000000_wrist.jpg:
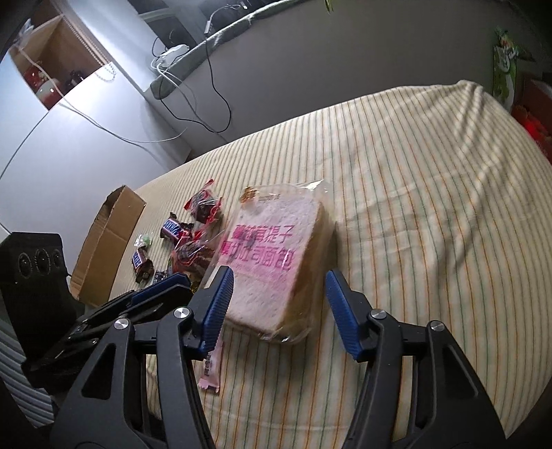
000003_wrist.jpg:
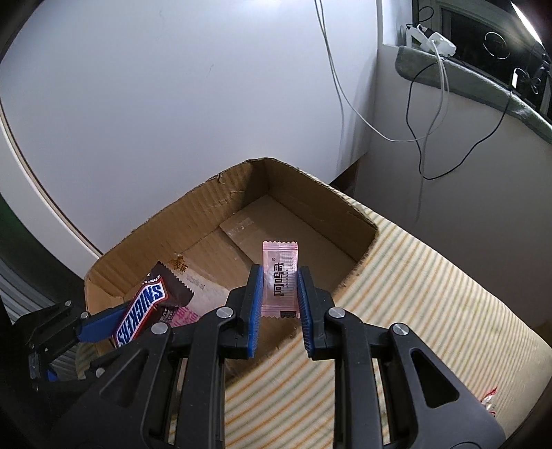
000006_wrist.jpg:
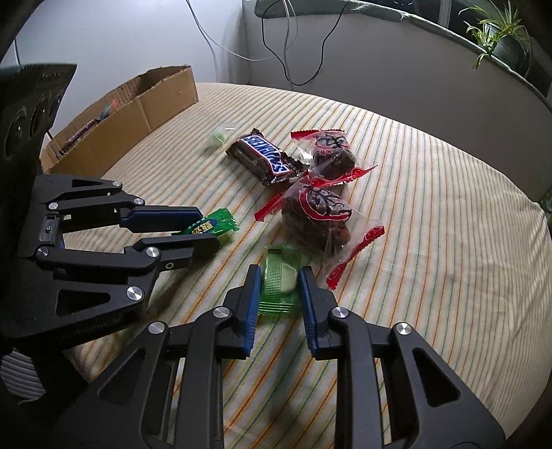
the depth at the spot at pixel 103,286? About 6.2 centimeters.
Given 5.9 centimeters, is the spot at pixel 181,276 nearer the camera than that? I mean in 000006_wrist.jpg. no
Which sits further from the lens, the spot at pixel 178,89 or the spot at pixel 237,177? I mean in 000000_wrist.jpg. I think the spot at pixel 178,89.
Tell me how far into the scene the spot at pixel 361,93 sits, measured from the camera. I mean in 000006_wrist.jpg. It's about 49.8 centimeters away.
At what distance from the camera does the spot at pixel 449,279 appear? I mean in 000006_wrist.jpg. About 11.6 centimeters.
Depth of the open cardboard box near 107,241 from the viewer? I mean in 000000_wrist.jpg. I'd say 30.1 centimeters.
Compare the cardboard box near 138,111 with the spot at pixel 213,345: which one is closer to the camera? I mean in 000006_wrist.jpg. The nearer one is the spot at pixel 213,345.
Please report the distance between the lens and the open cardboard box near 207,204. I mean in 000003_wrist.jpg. 23.5 centimeters from the camera.
